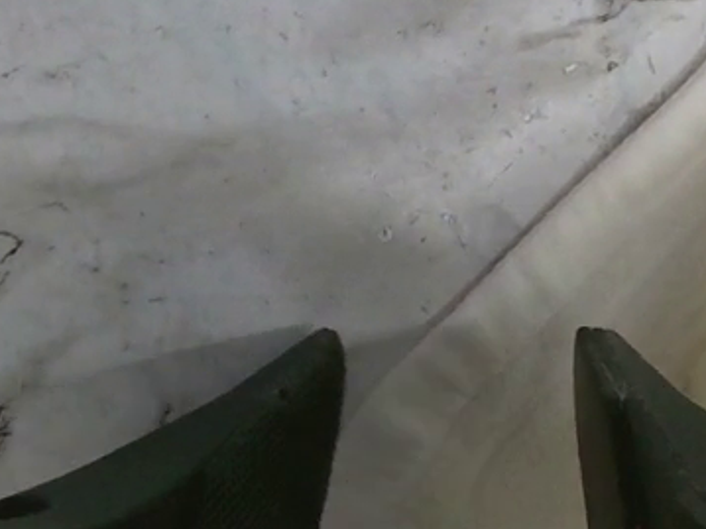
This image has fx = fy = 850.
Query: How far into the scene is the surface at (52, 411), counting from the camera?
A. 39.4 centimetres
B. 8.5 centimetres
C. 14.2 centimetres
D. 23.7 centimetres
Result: C
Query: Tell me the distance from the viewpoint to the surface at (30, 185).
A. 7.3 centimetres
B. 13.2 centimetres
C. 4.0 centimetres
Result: B
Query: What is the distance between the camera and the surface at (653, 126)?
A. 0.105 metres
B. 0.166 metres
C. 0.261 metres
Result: B
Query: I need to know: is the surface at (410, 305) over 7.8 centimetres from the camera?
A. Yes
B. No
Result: A
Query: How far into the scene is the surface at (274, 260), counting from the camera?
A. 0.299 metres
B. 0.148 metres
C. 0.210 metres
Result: B
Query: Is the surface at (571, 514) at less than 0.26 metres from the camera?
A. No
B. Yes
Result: B
